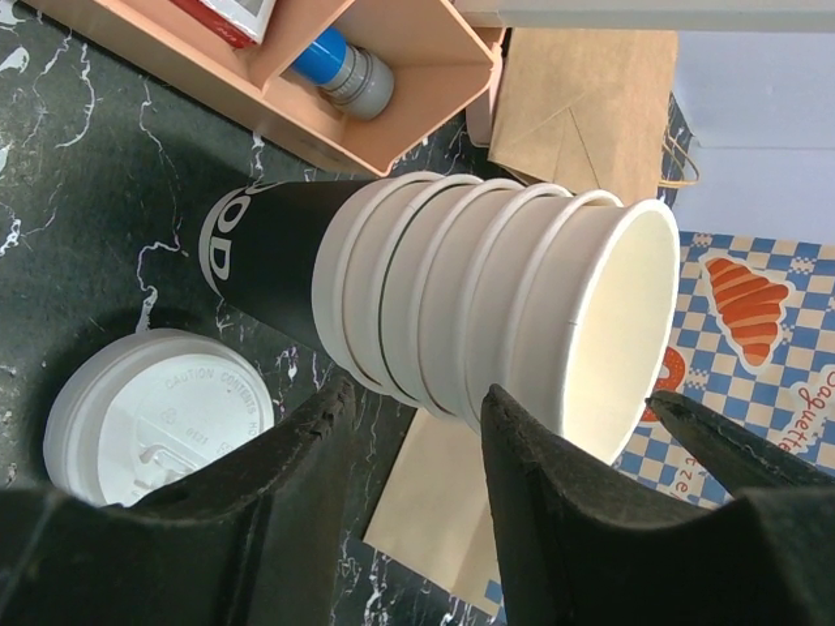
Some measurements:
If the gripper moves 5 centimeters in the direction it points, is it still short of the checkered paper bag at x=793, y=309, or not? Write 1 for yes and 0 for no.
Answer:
1
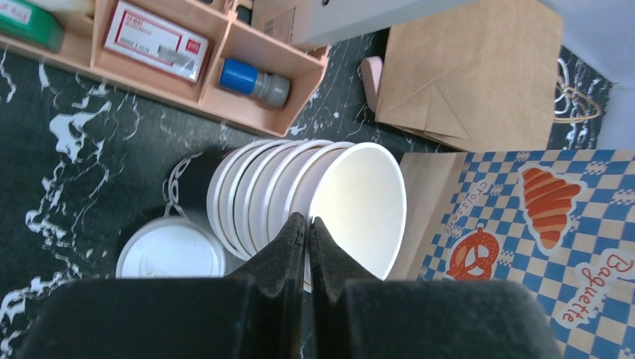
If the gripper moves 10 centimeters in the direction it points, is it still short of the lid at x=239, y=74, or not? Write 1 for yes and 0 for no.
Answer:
1
